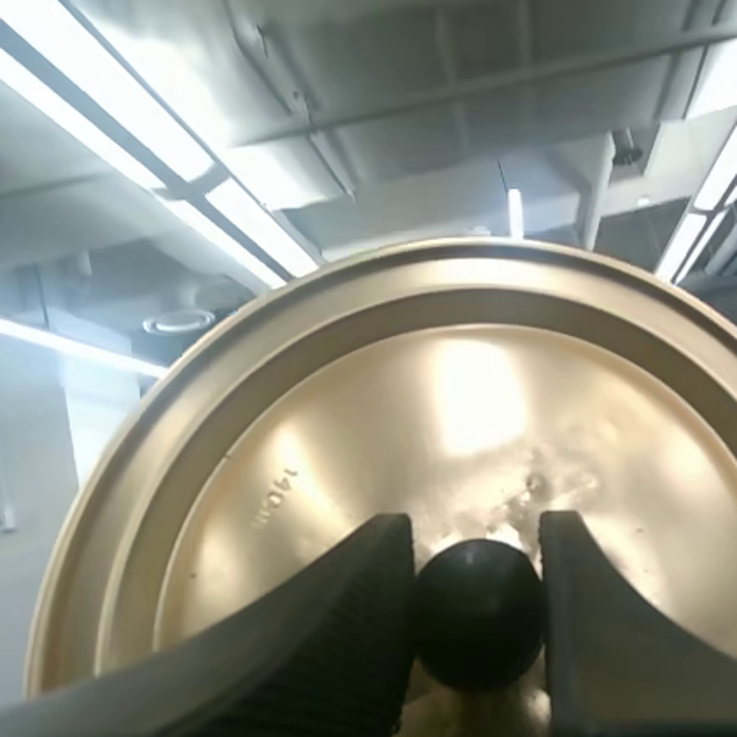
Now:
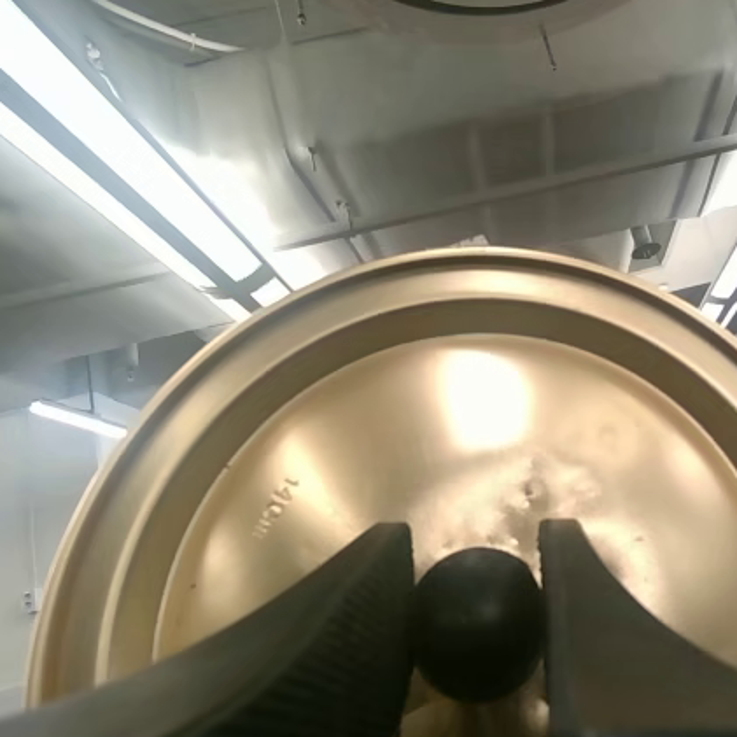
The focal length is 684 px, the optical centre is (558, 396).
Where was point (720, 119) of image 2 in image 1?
[709, 6]
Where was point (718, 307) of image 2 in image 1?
[701, 218]
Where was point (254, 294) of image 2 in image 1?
[209, 196]
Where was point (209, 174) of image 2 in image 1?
[148, 58]
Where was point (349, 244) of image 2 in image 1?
[310, 142]
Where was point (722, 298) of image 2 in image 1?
[704, 209]
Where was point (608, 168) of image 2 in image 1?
[588, 62]
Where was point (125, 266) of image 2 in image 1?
[63, 163]
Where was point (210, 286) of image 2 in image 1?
[161, 187]
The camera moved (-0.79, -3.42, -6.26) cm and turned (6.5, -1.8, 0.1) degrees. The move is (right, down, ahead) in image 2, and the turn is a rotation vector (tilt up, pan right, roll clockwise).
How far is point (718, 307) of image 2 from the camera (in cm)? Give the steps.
Match in image 1: (701, 218)
Lens distortion: small
Without the rotation = (701, 218) rotated by (-6.5, 1.8, -0.1) degrees = (720, 298)
Disparity in y = 298 - 307 = -9 px, too small to triangulate
Depth ≈ 340.8 cm
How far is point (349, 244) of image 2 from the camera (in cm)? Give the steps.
Match in image 1: (310, 142)
Lens distortion: small
Without the rotation = (310, 142) rotated by (-6.5, 1.8, -0.1) degrees = (342, 230)
Disparity in y = 230 - 244 = -14 px
Pixels from centre = 230 - 396 = -166 px
Depth = (focal length × move down - pixels from centre × move ahead) / disparity = (684 × (-3.42) - (-166) × (-6.26)) / (-14) = (-2339.28 - 1039.16) / (-14) = -3378.44 / (-14) = 241.3 cm
